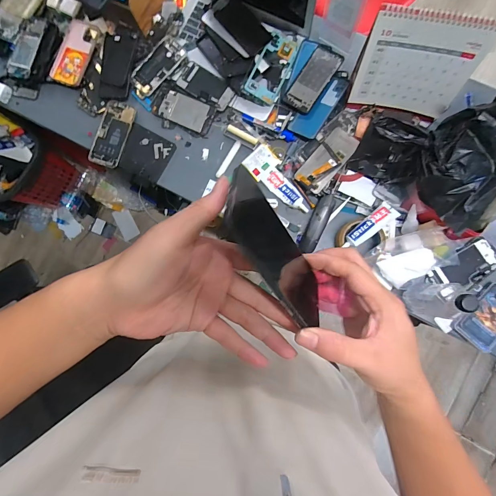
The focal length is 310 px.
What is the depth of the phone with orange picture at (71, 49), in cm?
79.3
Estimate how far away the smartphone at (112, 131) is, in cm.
77.0
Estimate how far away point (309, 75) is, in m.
0.729
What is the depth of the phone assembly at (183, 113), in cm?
77.2
